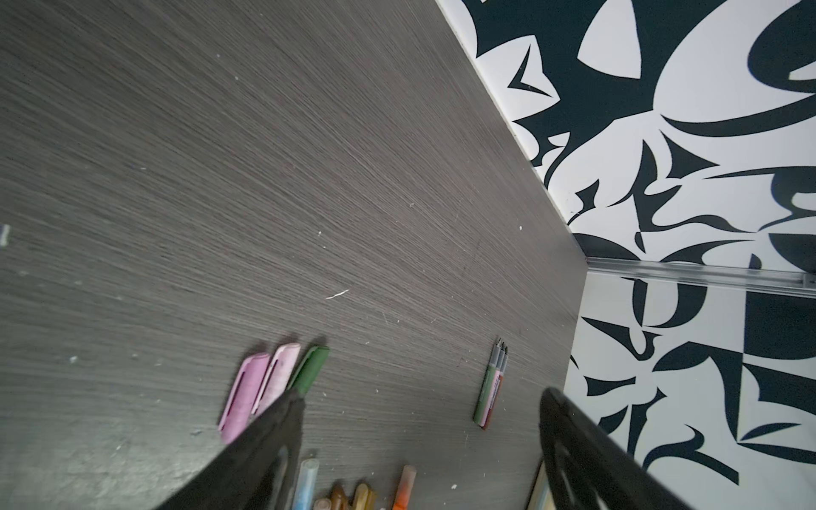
I need to point straight at the orange pen @ [409, 473]. How much left/right, how much up/down?
8 millimetres left / 284 millimetres down.

How far from the camera would you say the orange pen @ [409, 473] is?
About 331 millimetres.

